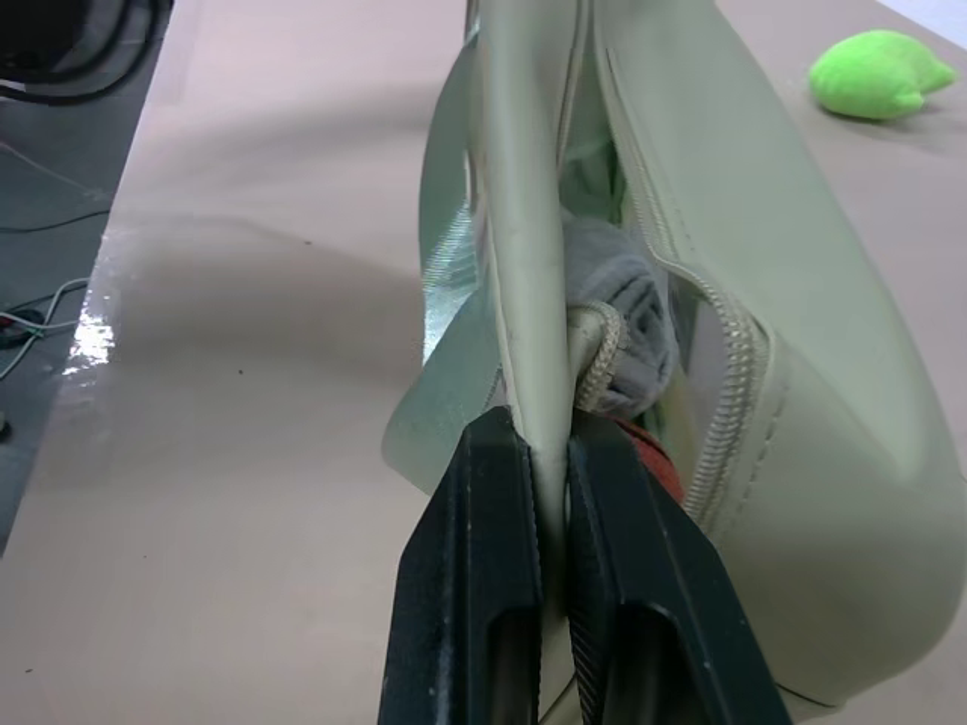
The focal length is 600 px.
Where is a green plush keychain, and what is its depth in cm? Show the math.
Pixel: (878, 74)
Opposite edges: (867, 31), (895, 117)
Span in pixels = sqrt((895 - 867)^2 + (117 - 31)^2) = 90 px
Actual span: about 7.3 cm
Depth = focal length * actual span / span in pixels = 600 * 7.3 / 90 = 48.7 cm
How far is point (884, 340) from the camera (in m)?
0.097
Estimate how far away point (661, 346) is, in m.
0.109
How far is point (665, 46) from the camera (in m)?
0.134
